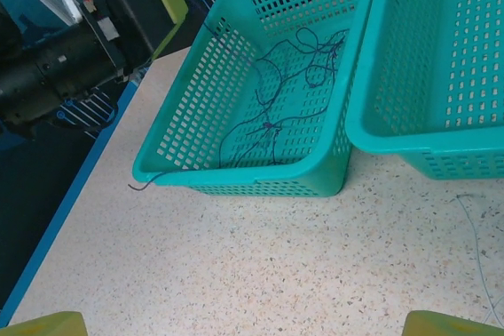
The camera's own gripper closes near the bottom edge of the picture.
To land the fingertips on the basket at pixel <437, 97>, translate the gripper 19.6 centimeters right, 1.1 centimeters up and 28.7 centimeters forward.
